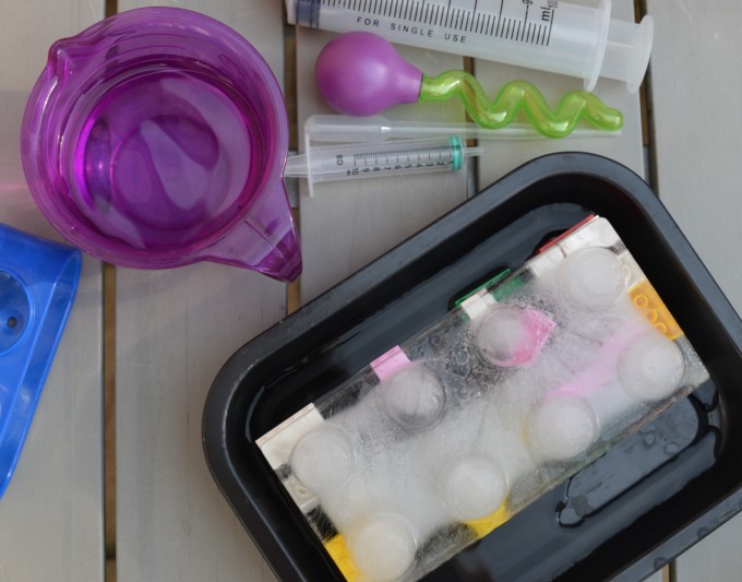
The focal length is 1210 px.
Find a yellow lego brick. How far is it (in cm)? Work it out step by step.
Pixel: (654, 309)
Opposite edges: (634, 285), (677, 336)
Size in the image = sqrt((677 - 634)^2 + (336 - 285)^2) = 67 px
Actual size: about 3.3 cm
Distance from the camera = focal length * actual size / size in the image = 1210 * 3.3 / 67 = 59.6 cm
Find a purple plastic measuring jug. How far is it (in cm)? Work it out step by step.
Pixel: (163, 145)
Opposite edges: (49, 54), (300, 257)
Size in the image = sqrt((300 - 49)^2 + (257 - 54)^2) = 323 px
Actual size: about 16.3 cm
Distance from the camera = focal length * actual size / size in the image = 1210 * 16.3 / 323 = 61.1 cm
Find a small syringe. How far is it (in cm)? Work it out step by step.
Pixel: (380, 159)
Opposite edges: (284, 170), (482, 151)
Size in the image = sqrt((482 - 284)^2 + (170 - 151)^2) = 199 px
Actual size: about 10.6 cm
Distance from the camera = focal length * actual size / size in the image = 1210 * 10.6 / 199 = 64.5 cm
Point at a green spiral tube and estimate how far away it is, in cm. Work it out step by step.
Pixel: (519, 102)
Opposite edges: (421, 86), (622, 121)
Size in the image = sqrt((622 - 421)^2 + (121 - 86)^2) = 204 px
Actual size: about 10.8 cm
Distance from the camera = focal length * actual size / size in the image = 1210 * 10.8 / 204 = 64.1 cm
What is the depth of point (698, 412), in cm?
63.4
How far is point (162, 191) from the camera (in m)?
0.621
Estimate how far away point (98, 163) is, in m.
0.619
